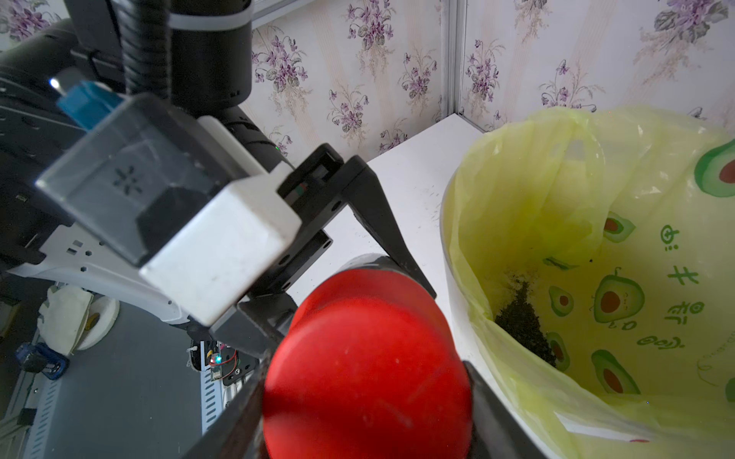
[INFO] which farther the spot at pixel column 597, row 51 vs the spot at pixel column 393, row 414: spot at pixel column 597, row 51
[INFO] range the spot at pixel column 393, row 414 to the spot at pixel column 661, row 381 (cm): 29
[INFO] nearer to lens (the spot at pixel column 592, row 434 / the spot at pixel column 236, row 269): spot at pixel column 236, row 269
